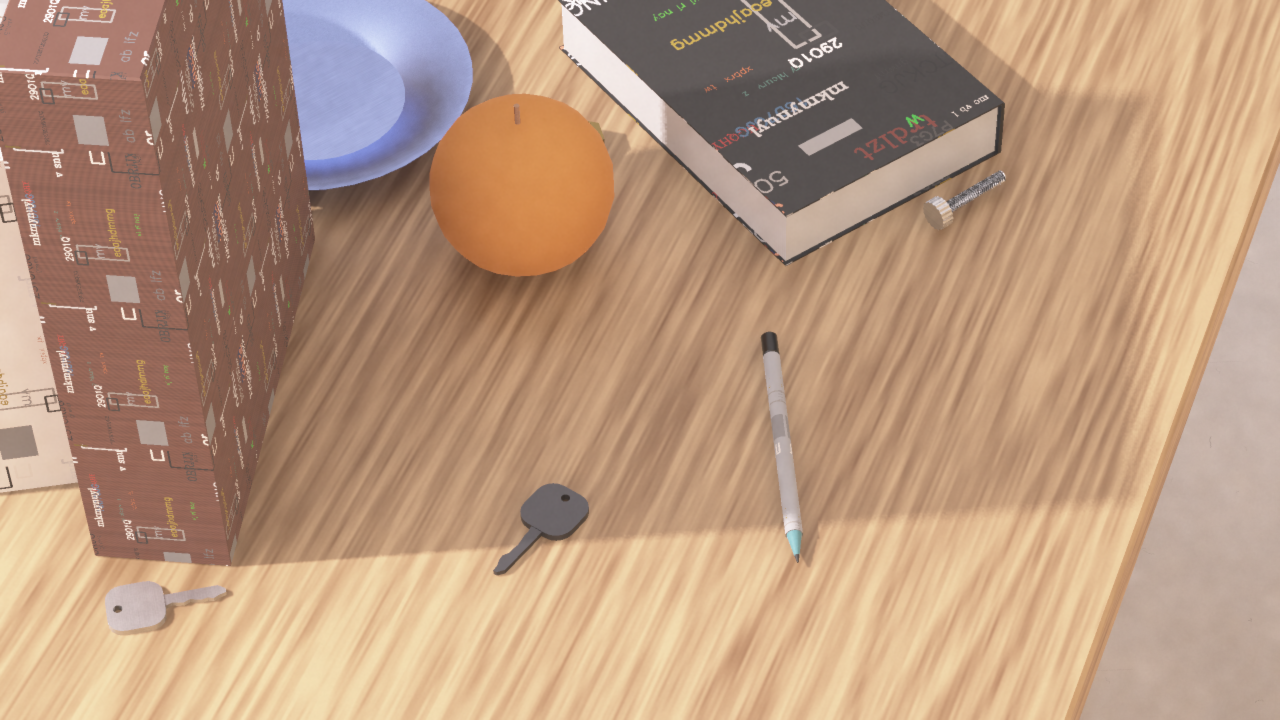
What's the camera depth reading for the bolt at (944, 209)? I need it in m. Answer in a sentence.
The camera is separated from the bolt at (944, 209) by 1.47 m.
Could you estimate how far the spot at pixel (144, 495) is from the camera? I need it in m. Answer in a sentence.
The depth at the spot at pixel (144, 495) is 1.32 m.
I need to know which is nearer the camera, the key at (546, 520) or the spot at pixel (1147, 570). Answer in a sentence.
Between the key at (546, 520) and the spot at pixel (1147, 570), the lens is nearest to the key at (546, 520).
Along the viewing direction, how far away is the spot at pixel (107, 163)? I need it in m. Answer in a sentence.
The depth at the spot at pixel (107, 163) is 1.18 m.
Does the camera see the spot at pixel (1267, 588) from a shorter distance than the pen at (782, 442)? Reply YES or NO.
NO
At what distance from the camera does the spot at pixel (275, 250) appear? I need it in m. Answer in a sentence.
The camera sees the spot at pixel (275, 250) at a depth of 1.39 m.
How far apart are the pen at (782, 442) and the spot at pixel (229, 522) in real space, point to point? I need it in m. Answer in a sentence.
The segment joining the pen at (782, 442) and the spot at pixel (229, 522) has a length of 0.24 m.
